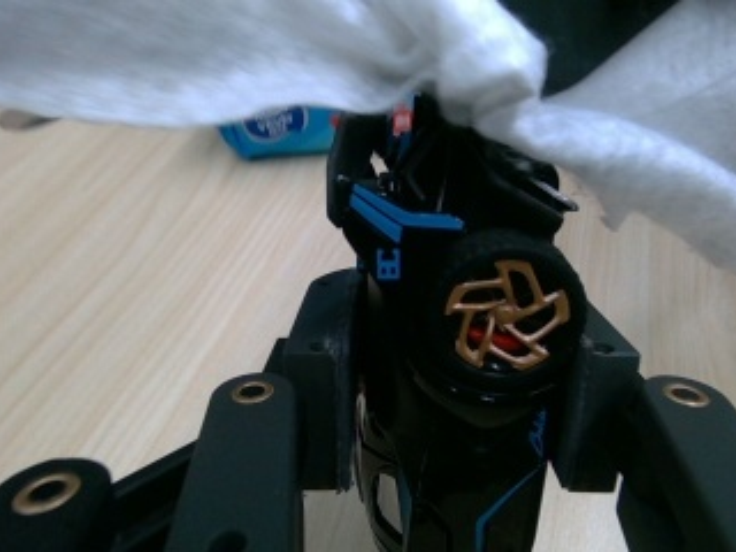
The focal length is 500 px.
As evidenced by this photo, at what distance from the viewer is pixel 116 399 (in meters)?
0.22

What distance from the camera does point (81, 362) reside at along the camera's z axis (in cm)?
22.9

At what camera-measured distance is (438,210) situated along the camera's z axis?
3.03 inches

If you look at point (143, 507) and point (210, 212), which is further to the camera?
point (210, 212)

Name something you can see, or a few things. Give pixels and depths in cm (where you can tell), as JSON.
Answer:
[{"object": "black toy car", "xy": [504, 311], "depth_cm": 7.3}, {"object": "wipe", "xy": [251, 58]}]

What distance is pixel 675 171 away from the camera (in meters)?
0.07

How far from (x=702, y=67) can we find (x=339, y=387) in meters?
0.08

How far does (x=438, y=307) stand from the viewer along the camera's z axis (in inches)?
2.82

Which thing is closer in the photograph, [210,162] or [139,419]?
[139,419]

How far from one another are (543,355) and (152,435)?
180 millimetres

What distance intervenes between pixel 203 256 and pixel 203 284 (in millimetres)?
19

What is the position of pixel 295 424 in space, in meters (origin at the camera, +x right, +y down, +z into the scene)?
(-0.009, 0.019, 0.065)

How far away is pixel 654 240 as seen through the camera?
9.66 inches

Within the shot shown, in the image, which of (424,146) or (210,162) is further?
(210,162)

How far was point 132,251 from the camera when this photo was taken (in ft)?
0.88

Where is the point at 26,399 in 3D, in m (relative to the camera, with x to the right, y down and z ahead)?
(-0.146, 0.053, 0.220)

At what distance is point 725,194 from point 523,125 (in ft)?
0.11

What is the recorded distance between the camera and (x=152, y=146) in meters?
0.33
